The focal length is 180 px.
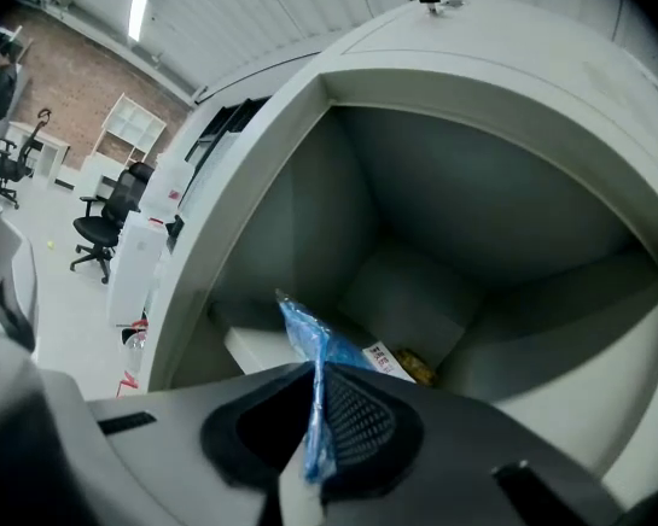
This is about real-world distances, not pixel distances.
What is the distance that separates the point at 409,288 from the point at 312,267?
0.268 metres

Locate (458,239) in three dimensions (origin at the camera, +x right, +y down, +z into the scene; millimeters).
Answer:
(197, -38, 248)

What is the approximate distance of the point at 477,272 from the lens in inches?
11.86

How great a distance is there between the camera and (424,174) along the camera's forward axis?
0.528 ft

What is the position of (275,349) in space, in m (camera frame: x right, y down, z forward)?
(-0.049, 0.080, 0.155)

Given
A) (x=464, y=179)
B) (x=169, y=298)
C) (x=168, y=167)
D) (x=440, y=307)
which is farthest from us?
(x=168, y=167)

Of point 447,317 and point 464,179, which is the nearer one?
point 464,179

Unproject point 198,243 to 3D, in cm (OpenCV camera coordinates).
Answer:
(-8.4, -1.4, 10.3)

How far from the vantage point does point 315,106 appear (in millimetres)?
112

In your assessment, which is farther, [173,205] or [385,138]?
[173,205]

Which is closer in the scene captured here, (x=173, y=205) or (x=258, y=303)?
(x=258, y=303)

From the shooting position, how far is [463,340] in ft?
1.059

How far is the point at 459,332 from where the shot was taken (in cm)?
34.9

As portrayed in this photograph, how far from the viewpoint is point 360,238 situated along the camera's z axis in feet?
1.201

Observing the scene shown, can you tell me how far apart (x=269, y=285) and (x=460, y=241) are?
286 mm

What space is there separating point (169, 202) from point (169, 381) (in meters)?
1.337

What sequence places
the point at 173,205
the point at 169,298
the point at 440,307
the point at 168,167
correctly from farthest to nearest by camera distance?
the point at 173,205 → the point at 168,167 → the point at 440,307 → the point at 169,298

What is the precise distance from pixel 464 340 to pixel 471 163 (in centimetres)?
36.4

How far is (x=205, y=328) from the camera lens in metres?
0.161

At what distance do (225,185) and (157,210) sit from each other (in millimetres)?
1364

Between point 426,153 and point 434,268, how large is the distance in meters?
0.341

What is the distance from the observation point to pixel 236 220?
11.4 cm

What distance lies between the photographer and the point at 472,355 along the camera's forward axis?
246 mm
